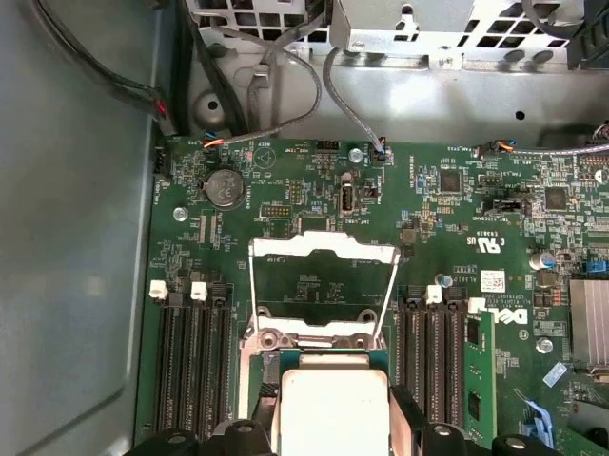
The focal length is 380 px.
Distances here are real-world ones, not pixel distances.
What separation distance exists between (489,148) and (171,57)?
19.2cm

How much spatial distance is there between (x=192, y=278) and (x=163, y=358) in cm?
4.3

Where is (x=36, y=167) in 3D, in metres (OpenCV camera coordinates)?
(-0.087, -0.021, 0.121)

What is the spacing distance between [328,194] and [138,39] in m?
0.13

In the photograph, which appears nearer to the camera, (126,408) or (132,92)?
(132,92)

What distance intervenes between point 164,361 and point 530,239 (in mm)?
204

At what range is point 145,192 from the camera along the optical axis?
0.20 metres

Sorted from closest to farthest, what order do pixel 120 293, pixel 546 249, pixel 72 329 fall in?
pixel 72 329 < pixel 120 293 < pixel 546 249

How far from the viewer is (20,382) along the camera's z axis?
117 millimetres

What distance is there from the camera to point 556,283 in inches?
7.81

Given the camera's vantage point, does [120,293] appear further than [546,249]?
No

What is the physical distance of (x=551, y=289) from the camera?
199mm

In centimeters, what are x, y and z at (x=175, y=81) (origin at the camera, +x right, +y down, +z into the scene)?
(-7.9, -9.2, 22.7)

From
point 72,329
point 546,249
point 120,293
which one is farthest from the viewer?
point 546,249

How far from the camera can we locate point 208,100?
8.91 inches

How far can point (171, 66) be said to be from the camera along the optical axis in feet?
0.75

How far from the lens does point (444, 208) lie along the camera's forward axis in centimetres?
20.4

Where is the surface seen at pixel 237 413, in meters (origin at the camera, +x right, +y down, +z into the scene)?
(-0.035, 0.093, 0.191)

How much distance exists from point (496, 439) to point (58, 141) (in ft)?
0.55

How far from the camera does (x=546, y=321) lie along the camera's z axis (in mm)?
197

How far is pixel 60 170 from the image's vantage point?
13.3 centimetres

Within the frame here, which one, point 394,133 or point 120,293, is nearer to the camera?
point 120,293

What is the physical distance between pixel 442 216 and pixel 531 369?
0.301ft
